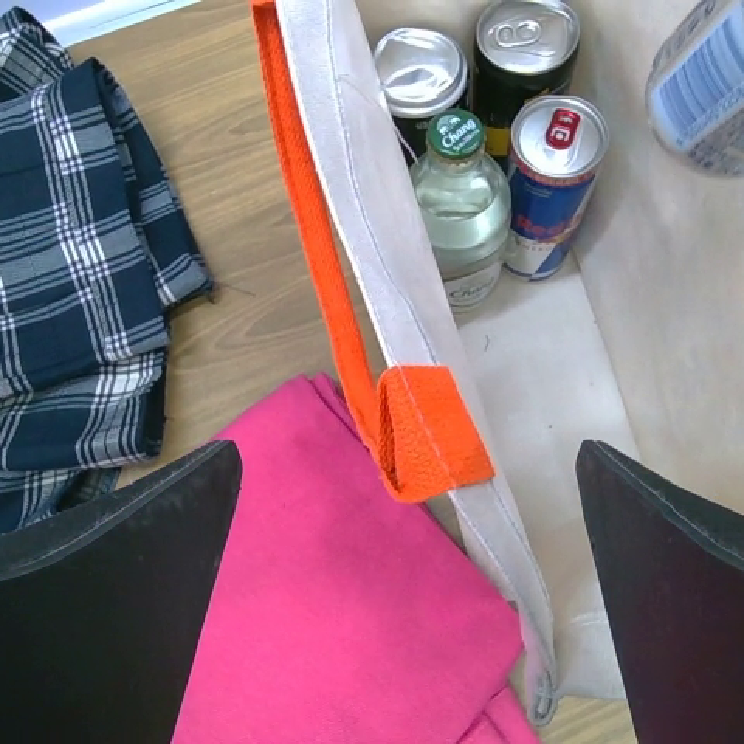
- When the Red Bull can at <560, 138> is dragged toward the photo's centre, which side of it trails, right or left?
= right
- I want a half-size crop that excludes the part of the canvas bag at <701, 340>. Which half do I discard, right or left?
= right
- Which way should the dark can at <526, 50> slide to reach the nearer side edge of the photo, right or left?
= right
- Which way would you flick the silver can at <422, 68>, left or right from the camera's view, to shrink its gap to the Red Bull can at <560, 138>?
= right
